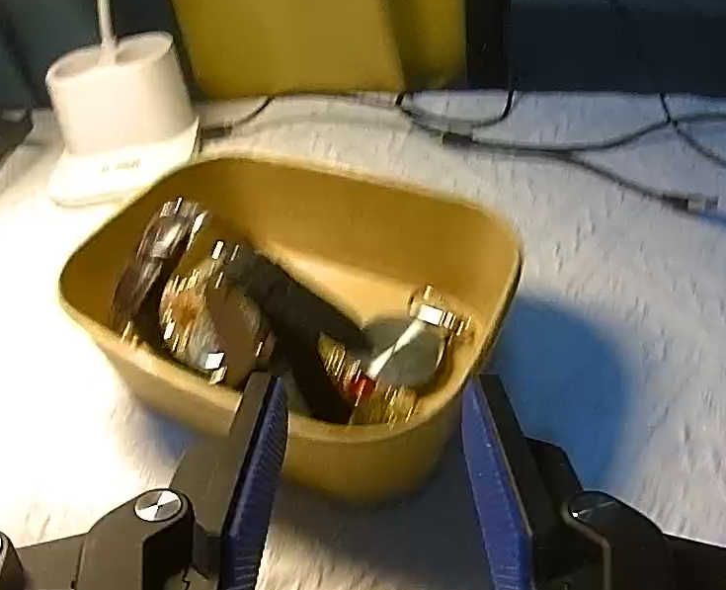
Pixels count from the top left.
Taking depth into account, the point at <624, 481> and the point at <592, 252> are 0.123 m apart.
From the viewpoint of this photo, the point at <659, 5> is 0.338 m away.
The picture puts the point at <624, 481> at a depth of 0.189 m.
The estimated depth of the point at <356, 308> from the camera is 0.260 m.
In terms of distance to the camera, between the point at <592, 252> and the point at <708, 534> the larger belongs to the point at <592, 252>.
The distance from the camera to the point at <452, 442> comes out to 0.210 m.
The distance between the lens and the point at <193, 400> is 0.179 m.
